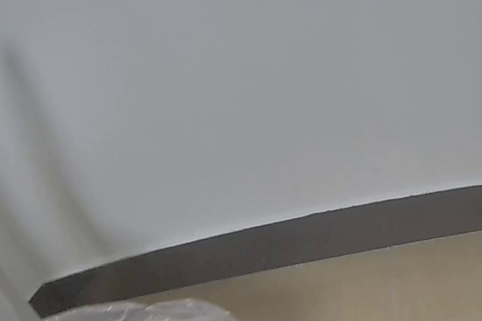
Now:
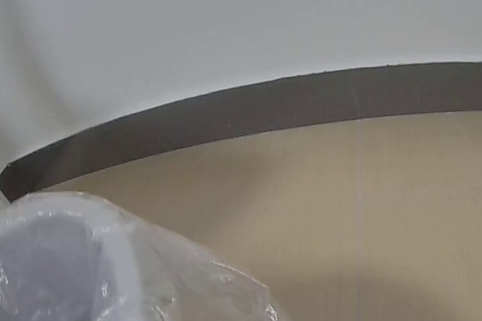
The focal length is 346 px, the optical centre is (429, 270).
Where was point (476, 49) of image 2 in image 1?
out of view
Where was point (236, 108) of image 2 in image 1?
[269, 243]
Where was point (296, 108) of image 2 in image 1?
[327, 241]
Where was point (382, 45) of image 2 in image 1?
[404, 177]
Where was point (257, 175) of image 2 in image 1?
[295, 310]
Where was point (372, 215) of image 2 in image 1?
out of view
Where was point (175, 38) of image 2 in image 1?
[207, 178]
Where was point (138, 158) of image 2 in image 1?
[174, 288]
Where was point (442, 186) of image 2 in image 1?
[477, 312]
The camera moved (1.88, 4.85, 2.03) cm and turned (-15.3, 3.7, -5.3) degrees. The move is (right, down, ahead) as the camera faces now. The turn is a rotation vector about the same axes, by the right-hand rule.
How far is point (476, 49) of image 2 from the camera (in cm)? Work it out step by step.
In image 1: out of view, so can't triangulate
Depth ≈ 49.3 cm
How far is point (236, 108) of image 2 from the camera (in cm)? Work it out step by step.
In image 1: (269, 243)
Lens distortion: too large to triangulate
Depth ≈ 50.2 cm
